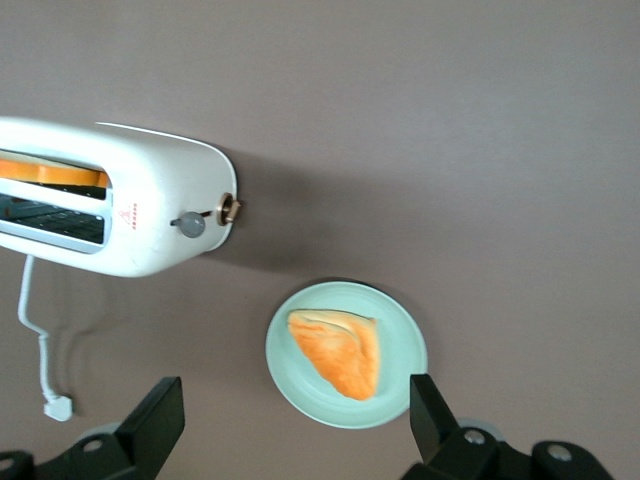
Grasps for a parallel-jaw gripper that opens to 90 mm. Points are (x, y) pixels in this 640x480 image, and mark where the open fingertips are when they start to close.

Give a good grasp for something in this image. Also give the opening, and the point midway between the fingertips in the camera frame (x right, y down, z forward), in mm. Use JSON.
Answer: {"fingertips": [[42, 324], [67, 351]], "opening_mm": 53, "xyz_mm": [-395, 142, 558]}

